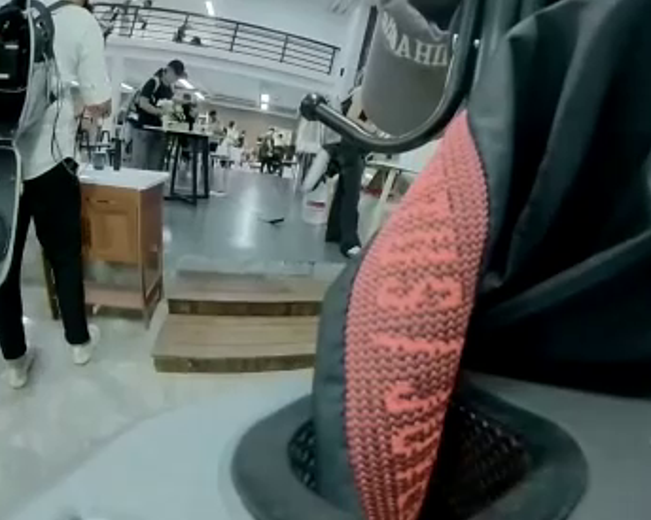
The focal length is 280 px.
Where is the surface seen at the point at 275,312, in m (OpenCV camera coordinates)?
(-0.287, 0.301, 1.669)

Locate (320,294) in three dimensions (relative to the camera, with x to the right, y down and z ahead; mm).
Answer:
(-31, 209, 1783)

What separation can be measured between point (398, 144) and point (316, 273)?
1847 millimetres

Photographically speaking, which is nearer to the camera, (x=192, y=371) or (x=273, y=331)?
(x=192, y=371)

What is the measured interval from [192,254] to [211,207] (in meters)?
1.088

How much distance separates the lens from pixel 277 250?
7.311 ft

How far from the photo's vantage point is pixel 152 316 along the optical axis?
1.581m

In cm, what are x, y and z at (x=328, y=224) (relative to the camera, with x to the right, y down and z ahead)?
(1.9, -30.4, 243.6)

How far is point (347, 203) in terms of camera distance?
2186 millimetres

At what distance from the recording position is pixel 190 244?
83.72 inches

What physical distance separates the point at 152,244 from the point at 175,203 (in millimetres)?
1517

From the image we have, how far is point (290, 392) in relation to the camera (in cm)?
129.1

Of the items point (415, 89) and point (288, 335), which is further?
point (288, 335)

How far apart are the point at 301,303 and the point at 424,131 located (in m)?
1.588

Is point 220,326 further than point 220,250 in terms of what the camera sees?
No

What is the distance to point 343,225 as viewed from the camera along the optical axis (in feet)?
7.192

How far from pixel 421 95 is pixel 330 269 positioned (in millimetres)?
1886

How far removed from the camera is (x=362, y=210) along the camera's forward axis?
231.4 centimetres

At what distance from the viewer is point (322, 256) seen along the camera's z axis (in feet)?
7.343

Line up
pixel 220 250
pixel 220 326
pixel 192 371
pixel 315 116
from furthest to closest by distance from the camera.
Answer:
pixel 220 250
pixel 220 326
pixel 192 371
pixel 315 116

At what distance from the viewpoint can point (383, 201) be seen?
80.16 inches

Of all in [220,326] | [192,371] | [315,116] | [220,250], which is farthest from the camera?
[220,250]

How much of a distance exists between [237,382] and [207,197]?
96.22 inches
